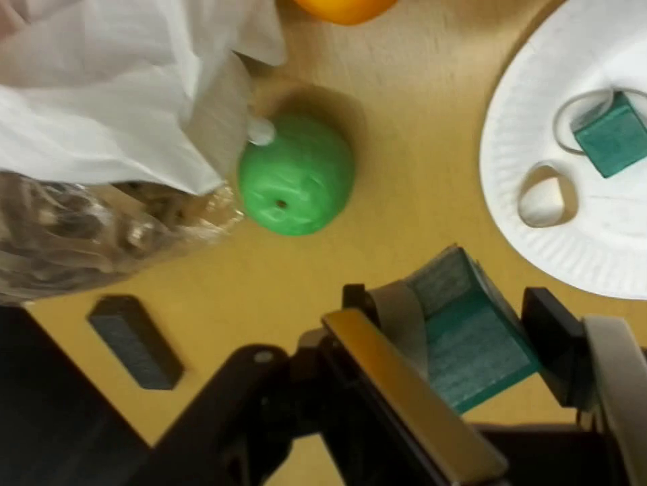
Question: What's the camera's distance to the green block @ x=482, y=358?
[A] 282 millimetres [B] 146 millimetres [C] 76 millimetres
Answer: B

Question: What's the camera's distance to the green fruit @ x=297, y=178?
[A] 201 millimetres [B] 79 millimetres [C] 126 millimetres [D] 320 millimetres
Answer: D

Question: What's the camera's distance to the dark bar @ x=135, y=343?
[A] 913 millimetres [B] 556 millimetres
Answer: B

Question: Longest visible extent of the dark bar @ x=135, y=343?
[A] 138 millimetres [B] 55 millimetres [C] 218 millimetres [D] 87 millimetres
Answer: A

